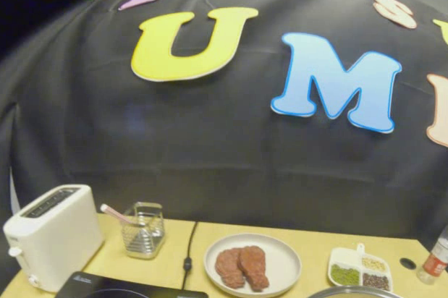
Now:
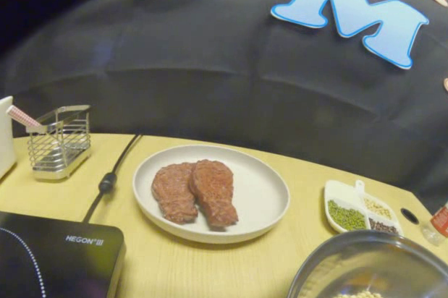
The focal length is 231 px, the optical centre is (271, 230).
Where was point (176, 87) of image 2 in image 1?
[217, 186]
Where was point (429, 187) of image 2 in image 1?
[435, 230]
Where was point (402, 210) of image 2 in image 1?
[401, 259]
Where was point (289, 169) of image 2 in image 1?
[304, 245]
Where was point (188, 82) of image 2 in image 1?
[225, 183]
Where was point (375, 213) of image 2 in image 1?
[371, 268]
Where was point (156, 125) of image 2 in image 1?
[207, 213]
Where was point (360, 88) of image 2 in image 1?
[353, 166]
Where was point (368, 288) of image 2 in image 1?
out of view
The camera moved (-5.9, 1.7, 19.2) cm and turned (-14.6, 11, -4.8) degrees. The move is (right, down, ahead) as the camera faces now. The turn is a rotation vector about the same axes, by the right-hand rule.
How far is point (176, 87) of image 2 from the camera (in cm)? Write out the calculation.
In image 1: (217, 186)
Lens distortion: too large to triangulate
Estimated depth ≈ 35.3 cm
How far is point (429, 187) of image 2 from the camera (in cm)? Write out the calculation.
In image 1: (435, 230)
Lens distortion: too large to triangulate
Estimated depth ≈ 73.1 cm
